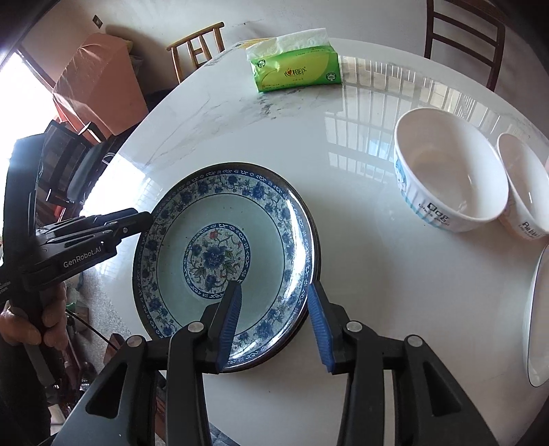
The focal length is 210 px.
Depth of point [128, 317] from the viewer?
It's roughly 21.7 cm from the lens.
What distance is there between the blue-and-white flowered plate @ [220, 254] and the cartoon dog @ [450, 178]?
Straight line: 24.8 cm.
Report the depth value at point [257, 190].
The camera is 19.8 cm from point [257, 190].
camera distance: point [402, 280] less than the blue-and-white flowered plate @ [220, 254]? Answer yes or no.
Yes.
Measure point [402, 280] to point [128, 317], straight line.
Around 31.7 cm, point to point.
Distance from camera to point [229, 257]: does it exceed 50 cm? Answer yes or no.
No.
